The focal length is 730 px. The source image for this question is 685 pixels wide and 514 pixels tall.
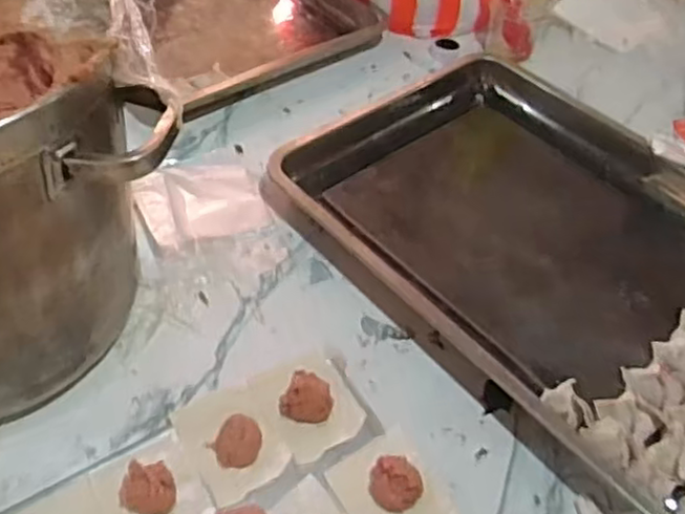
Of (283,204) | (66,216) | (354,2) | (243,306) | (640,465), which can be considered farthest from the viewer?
(354,2)

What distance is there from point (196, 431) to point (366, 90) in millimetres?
520

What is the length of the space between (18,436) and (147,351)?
0.405ft

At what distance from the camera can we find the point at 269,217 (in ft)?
2.60

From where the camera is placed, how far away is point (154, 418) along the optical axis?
63.8cm

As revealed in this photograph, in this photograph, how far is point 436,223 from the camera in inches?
31.58

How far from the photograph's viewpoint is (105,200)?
56.8 centimetres

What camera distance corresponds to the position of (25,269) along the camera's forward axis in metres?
0.54

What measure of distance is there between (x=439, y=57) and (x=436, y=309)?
480 millimetres

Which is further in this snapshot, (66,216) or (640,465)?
(640,465)

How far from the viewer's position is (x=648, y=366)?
68.4cm

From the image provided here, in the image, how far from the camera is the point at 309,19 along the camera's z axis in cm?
109.1

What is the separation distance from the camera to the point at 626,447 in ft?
2.06

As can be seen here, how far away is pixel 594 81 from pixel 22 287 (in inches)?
32.64

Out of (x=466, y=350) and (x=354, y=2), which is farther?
(x=354, y=2)

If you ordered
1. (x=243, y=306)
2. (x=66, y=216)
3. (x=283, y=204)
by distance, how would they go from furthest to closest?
(x=283, y=204) > (x=243, y=306) > (x=66, y=216)

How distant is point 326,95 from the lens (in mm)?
944

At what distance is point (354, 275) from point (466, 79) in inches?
14.41

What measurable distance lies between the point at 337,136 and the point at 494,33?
35.6 cm

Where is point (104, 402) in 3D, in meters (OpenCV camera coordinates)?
(-0.202, 0.118, 0.639)

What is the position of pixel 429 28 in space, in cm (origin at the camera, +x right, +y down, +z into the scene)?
(12.8, -34.1, 105.4)

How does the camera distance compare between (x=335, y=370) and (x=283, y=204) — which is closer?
(x=335, y=370)

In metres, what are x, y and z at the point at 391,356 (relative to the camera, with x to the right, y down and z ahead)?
(0.042, 0.084, 0.692)
